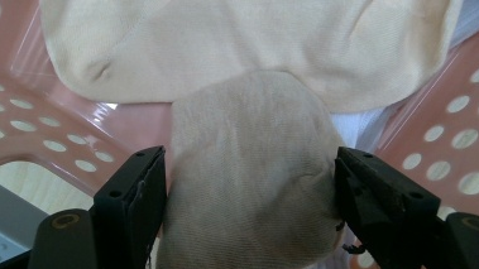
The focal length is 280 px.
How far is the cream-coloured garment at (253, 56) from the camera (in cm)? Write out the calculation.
Actual size ≈ 17.3 cm
Edges: (51, 56), (444, 56)
Size in pixels = 444 - 51 = 393 px
Depth = focal length * actual size / size in pixels = 280 * 17.3 / 393 = 12.3 cm
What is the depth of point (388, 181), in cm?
6.9
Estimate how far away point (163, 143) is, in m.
0.147
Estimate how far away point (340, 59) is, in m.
0.109
